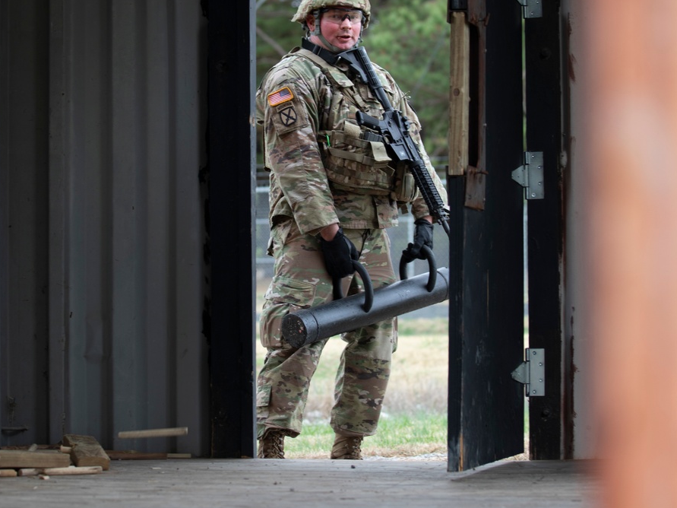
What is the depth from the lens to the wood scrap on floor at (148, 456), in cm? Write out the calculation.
Opposite edges: (108, 455), (191, 455)
True span across the line of sight ~ 34.4 cm
Span in the image = 191 - 108 = 83 px
Focal length ~ 2540 px
Distance from the camera = focal length * true span / span in the image = 2540 * 34.4 / 83 = 1052.7 cm
